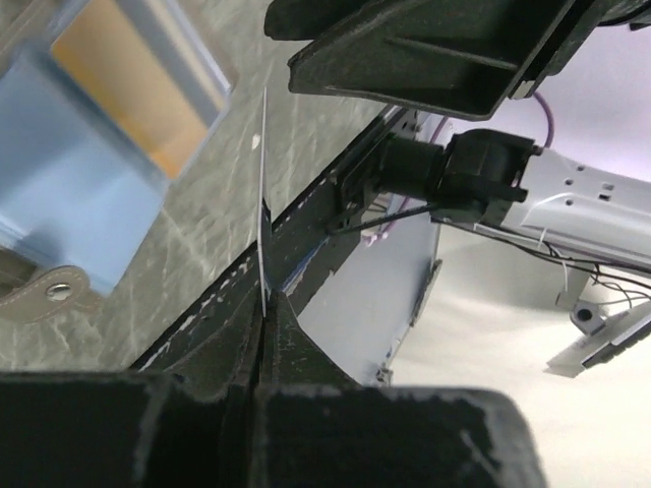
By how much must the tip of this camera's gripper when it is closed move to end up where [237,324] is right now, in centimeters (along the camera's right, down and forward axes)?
(-0.2, 0.1, -4.2)

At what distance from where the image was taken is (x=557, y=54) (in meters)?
0.168

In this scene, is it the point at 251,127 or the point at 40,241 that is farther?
the point at 251,127

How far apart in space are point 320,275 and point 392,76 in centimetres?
30.5

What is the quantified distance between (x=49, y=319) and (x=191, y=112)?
12.5cm

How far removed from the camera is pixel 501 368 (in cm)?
137.2

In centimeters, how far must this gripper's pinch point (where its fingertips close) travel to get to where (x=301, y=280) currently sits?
26.6

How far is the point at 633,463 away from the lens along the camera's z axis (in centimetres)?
135.3

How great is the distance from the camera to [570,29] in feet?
0.524

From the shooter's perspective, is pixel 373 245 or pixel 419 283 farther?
pixel 419 283

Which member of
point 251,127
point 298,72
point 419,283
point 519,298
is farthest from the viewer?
point 519,298

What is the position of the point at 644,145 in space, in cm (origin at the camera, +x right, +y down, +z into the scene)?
(43.6, -13.5, 63.9)

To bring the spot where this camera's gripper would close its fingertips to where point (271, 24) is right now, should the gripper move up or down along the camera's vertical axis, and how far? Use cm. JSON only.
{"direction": "up", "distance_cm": 10.4}

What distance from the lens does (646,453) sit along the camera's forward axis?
129.1cm

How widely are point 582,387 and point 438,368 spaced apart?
430mm

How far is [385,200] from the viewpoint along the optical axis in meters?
0.525

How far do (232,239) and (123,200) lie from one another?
0.112 meters

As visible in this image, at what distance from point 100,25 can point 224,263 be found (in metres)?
0.175

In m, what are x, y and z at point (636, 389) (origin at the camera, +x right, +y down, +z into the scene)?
(0.768, 0.363, 1.147)

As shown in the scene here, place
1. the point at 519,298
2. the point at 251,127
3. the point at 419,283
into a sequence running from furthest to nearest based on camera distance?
the point at 519,298 → the point at 419,283 → the point at 251,127

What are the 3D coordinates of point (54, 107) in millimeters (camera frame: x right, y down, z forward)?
(-106, -53, 162)

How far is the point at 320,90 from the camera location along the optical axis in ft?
0.525

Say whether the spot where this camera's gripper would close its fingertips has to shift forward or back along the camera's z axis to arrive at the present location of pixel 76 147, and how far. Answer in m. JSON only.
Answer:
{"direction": "forward", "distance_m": 0.027}

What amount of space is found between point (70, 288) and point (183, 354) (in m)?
0.140

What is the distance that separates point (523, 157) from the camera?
415mm

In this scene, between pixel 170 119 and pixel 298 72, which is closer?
pixel 298 72

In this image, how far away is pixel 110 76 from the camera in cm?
17.8
